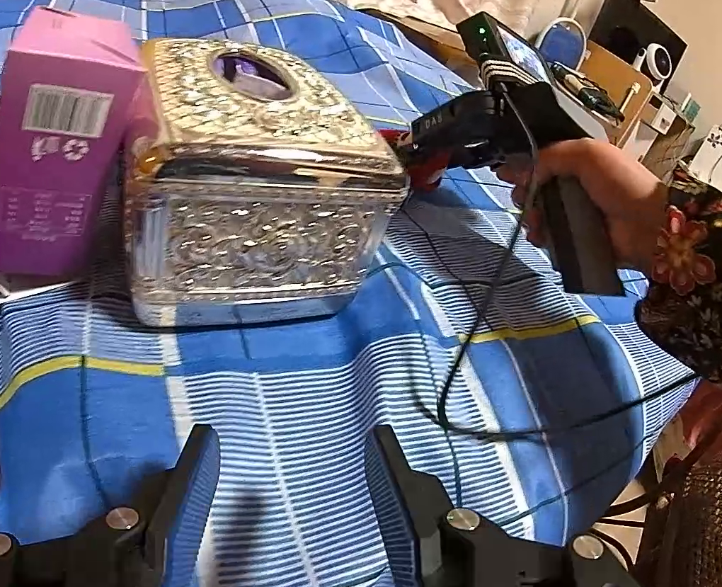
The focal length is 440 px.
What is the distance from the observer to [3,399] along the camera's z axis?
13.8 centimetres

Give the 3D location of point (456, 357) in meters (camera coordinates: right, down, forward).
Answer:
(0.055, 0.036, 0.245)

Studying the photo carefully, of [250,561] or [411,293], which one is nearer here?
[250,561]

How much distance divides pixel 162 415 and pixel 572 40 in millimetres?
2279

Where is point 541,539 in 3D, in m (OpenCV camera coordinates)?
(0.105, 0.131, 0.197)

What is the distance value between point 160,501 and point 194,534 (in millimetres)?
11

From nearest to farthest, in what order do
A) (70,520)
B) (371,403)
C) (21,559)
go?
1. (21,559)
2. (70,520)
3. (371,403)

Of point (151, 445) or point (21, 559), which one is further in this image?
point (151, 445)

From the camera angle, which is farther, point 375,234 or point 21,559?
point 375,234

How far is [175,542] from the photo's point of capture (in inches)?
2.63

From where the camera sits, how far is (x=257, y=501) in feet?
0.493

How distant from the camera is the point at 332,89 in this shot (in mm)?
216

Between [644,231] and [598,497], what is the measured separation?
166mm

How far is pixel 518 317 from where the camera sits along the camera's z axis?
0.982 ft

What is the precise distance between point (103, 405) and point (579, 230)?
268 mm

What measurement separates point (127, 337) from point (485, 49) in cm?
29.2

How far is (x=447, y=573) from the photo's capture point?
2.68 inches

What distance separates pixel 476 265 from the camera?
32.9 centimetres

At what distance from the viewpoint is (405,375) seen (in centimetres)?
20.9

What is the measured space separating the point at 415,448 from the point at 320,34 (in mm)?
626

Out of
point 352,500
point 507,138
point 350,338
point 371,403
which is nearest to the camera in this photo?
point 352,500

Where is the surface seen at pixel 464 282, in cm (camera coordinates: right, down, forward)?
(7.5, -0.8, 30.6)

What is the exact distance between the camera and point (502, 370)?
0.837 ft
